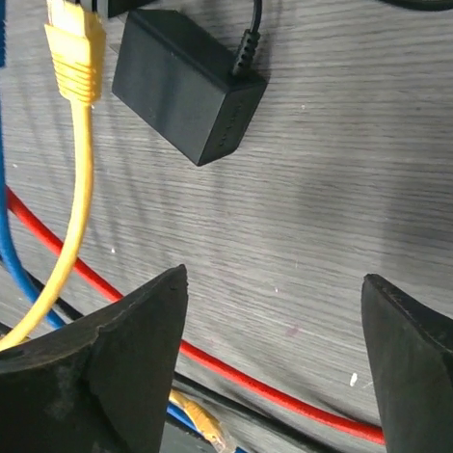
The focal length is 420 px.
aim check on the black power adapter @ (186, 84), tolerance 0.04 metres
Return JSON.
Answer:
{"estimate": false}
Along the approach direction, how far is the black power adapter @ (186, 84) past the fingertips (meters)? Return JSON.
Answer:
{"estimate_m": 0.048}
